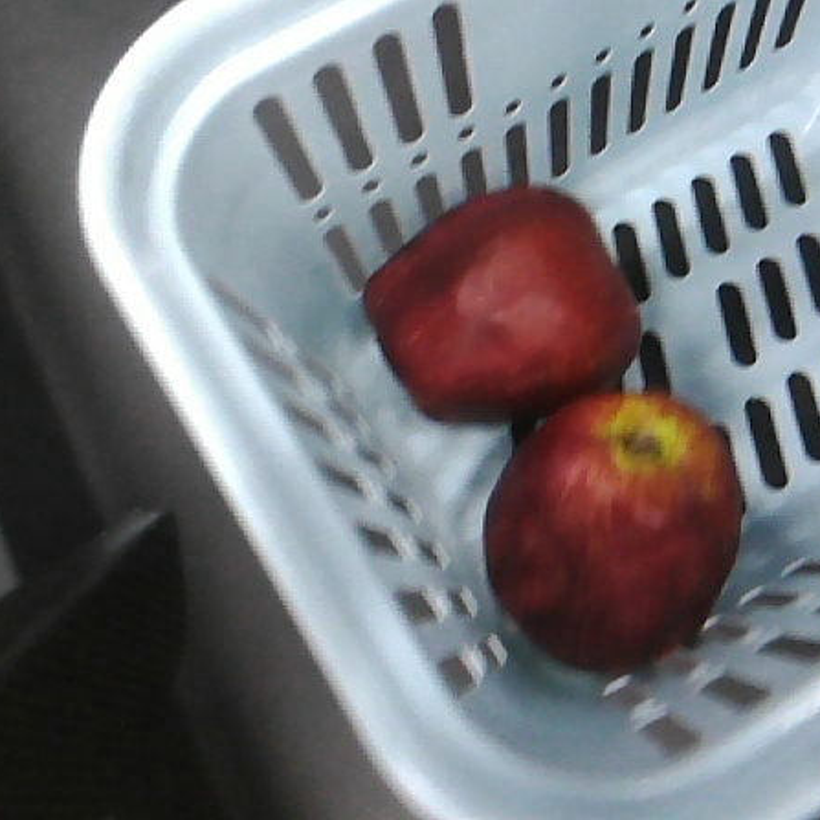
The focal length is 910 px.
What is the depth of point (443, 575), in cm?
26.9
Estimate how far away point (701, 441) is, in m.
0.257
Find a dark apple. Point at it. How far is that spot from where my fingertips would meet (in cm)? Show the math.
Where the fingertips would meet: pixel (519, 578), depth ≈ 12.0 cm
Dark apple: pixel (503, 314), depth ≈ 26.7 cm
Forward = object depth - fingertip depth = 26.7 - 12.0 = 14.7 cm
Right of the fingertips ≈ -0.5 cm
Down from the fingertips ≈ -4.1 cm
Straight-line distance = √(forward² + right² + down²) = √(14.7² + (-0.5)² + (-4.1)²) = 15.3 cm
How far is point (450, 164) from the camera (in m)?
0.267
